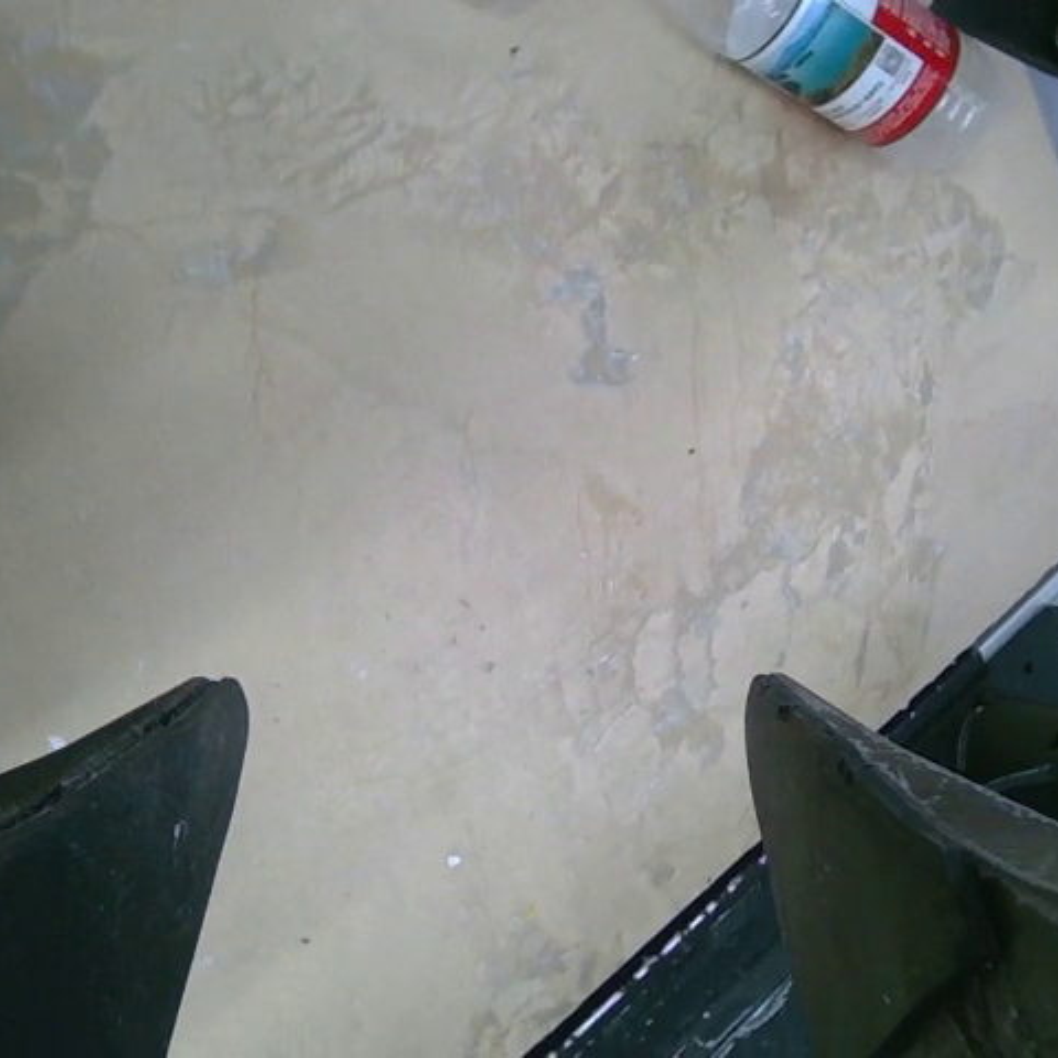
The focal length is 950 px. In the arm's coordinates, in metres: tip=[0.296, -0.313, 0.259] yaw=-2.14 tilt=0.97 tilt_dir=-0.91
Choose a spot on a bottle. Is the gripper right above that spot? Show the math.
Bottle: at (867, 56)
Spot straight below the gripper: (240, 626)
Gap right in the picture ~ 0.258 m
Gap up in the picture ~ 0.258 m
Picture right, in the arm's axes = (cos(yaw), sin(yaw)) = (cos(-2.14), sin(-2.14)) = (-0.539, -0.842)
Picture up, in the arm's axes = (-sin(yaw), cos(yaw)) = (0.842, -0.539)
Move = gap right * picture right + gap up * picture up = 0.258 * (-0.539, -0.842) + 0.258 * (0.842, -0.539) = (0.078, -0.356) m
Target = tip + move = (0.296, -0.313) + (0.078, -0.356) = (0.374, -0.669) m
Distance to move = sqrt(0.078**2 + (-0.356)**2) = 0.364 m
Lined up (within 0.02 m)? 0.364 >= 0.02, so no
